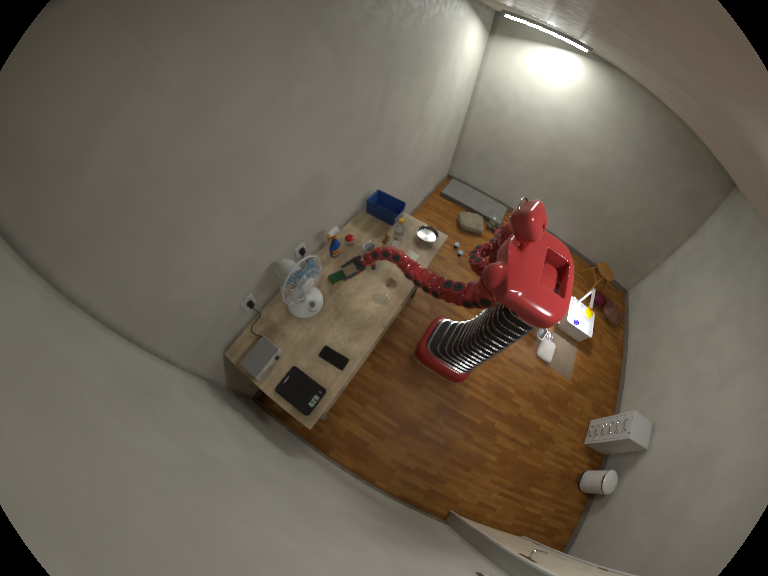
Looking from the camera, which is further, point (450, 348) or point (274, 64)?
point (450, 348)

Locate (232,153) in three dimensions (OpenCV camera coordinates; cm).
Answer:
(-51.7, -45.9, 72.4)

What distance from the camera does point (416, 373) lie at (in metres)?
2.18

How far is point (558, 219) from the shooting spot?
9.877ft

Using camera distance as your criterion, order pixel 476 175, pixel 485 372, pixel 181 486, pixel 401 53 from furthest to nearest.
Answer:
1. pixel 476 175
2. pixel 485 372
3. pixel 401 53
4. pixel 181 486

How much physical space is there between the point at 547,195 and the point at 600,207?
75.1cm

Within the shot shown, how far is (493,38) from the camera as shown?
5.861ft

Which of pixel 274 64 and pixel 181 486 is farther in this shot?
pixel 274 64

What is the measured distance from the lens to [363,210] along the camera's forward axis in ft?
6.11

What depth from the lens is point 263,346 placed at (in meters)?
1.25

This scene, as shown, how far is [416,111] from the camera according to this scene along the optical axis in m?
1.68

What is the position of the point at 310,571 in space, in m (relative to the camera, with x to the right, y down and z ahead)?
(-0.150, 0.580, 0.304)

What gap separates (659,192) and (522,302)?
304.7cm

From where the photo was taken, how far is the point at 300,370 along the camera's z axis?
4.074 ft

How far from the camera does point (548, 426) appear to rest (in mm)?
1974

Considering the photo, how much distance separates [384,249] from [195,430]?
115.8cm

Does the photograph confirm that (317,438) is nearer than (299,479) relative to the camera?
No

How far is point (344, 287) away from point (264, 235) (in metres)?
0.57

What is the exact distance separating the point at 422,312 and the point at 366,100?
1856mm

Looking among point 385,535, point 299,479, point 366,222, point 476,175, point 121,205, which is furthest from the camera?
point 476,175

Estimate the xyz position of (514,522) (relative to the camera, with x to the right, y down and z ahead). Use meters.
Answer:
(1.154, 2.074, 1.493)

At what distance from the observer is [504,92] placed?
2242mm

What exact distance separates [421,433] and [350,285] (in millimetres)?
1349
